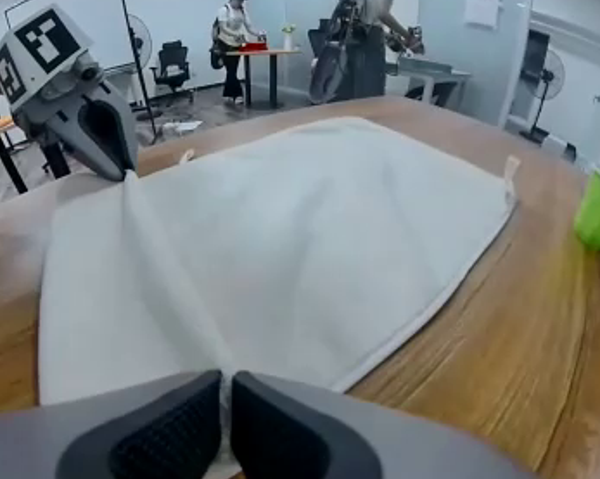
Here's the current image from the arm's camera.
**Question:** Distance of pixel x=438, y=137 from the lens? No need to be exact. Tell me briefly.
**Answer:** Roughly 44 centimeters.

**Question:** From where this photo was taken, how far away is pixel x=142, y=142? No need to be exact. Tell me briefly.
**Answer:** It's roughly 241 centimeters from the lens.

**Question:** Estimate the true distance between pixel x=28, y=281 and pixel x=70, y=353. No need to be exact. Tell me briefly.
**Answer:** That's roughly 11 centimeters.

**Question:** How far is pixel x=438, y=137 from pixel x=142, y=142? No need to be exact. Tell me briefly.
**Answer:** Roughly 291 centimeters.

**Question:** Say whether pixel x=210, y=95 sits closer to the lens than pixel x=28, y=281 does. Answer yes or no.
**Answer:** No.

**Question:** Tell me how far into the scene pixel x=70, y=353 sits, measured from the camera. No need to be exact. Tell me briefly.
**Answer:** The depth is 11 centimeters.

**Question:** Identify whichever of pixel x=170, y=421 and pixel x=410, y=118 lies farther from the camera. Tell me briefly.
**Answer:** The more distant is pixel x=410, y=118.

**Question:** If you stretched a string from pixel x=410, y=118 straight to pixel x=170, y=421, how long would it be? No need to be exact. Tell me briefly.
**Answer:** Approximately 62 centimeters.

